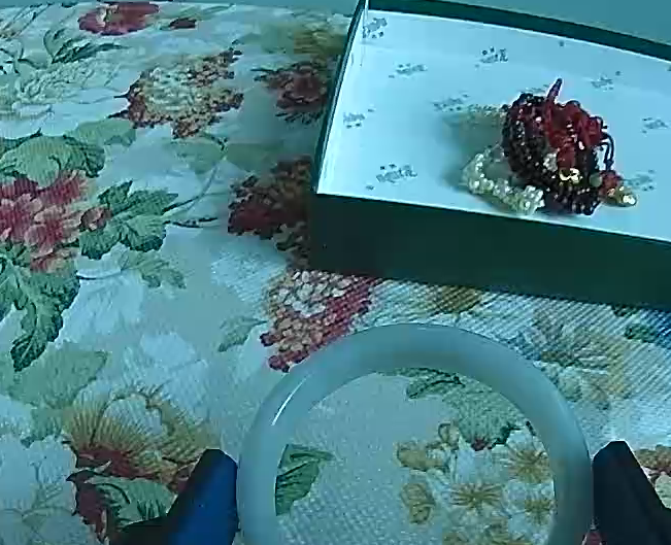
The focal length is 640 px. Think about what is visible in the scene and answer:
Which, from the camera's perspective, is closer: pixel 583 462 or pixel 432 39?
pixel 583 462

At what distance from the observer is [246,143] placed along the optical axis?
0.976 feet

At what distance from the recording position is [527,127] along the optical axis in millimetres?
276

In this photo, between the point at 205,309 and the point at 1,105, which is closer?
the point at 205,309

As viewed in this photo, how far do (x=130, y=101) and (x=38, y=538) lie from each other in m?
0.239

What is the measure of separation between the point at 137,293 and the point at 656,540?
193 mm

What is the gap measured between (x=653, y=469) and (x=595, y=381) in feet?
0.126

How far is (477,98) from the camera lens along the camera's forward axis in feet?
1.119

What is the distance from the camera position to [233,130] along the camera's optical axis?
30.6cm

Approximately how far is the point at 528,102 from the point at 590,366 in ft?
0.463

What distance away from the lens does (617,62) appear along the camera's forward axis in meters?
0.365

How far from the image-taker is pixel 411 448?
186mm

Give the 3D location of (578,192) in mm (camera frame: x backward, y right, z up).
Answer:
(-263, 106, 36)

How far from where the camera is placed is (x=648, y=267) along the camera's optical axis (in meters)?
0.214

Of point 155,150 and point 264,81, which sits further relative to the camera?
point 264,81

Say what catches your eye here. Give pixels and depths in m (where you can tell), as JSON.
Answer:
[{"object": "floral cloth", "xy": [15, 246], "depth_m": 0.241}, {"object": "pale bangle", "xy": [412, 489]}]

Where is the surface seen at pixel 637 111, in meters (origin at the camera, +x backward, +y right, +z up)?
(-0.351, 0.184, 0.102)

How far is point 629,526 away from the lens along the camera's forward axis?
8.8cm
